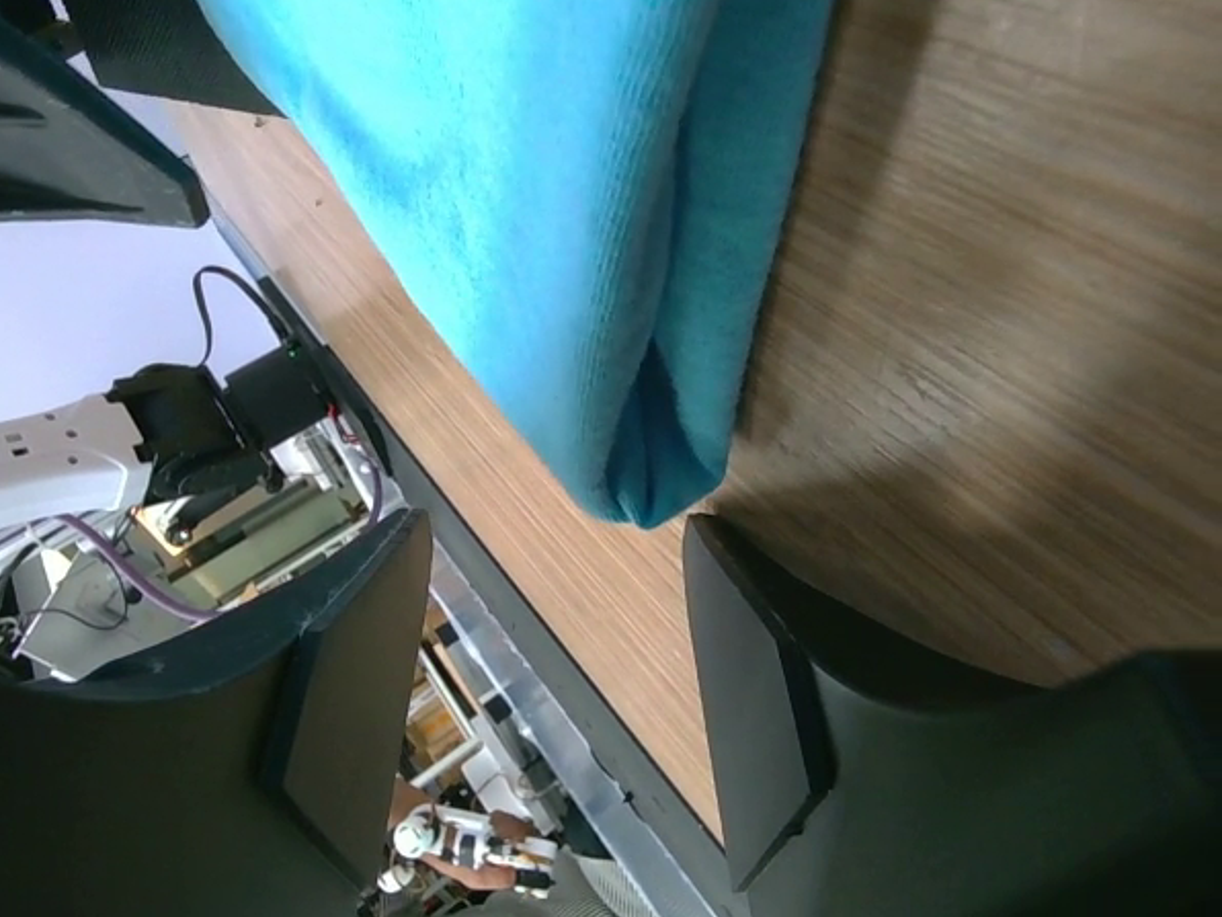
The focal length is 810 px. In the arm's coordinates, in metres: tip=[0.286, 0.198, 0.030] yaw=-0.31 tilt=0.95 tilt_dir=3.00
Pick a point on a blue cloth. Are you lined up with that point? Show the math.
Blue cloth: pixel (558, 122)
Where the gripper would land if lowered straight down: (653, 460)
Gap right in the image ≈ -0.005 m
Gap up in the image ≈ 0.084 m
Image right, in the arm's axes = (cos(yaw), sin(yaw)) = (cos(-0.31), sin(-0.31)) = (0.952, -0.305)
Image up, in the arm's axes = (-sin(yaw), cos(yaw)) = (0.305, 0.952)
Move = gap right × image right + gap up × image up = -0.005 × (0.952, -0.305) + 0.084 × (0.305, 0.952) = (0.021, 0.081) m
Goal = tip + move = (0.286, 0.198) + (0.021, 0.081) = (0.307, 0.279) m
Distance to move = √(0.021² + 0.081²) = 0.084 m
Lined up (within 0.02 m)? 0.084 ≥ 0.02, so no
